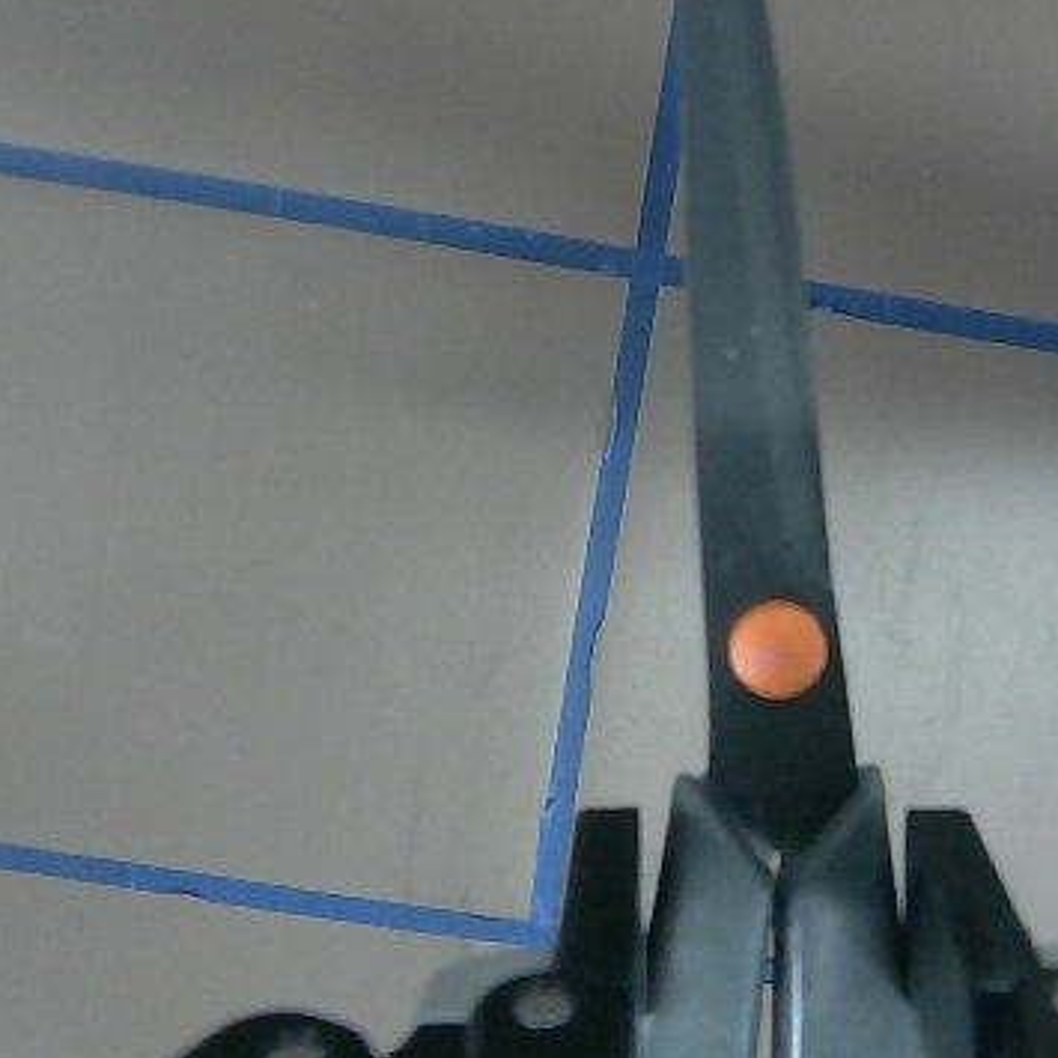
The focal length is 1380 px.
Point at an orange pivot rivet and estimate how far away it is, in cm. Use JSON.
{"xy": [779, 645], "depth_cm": 14.7}
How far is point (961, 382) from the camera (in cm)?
45.9
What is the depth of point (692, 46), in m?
0.153
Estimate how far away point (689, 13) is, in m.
0.155
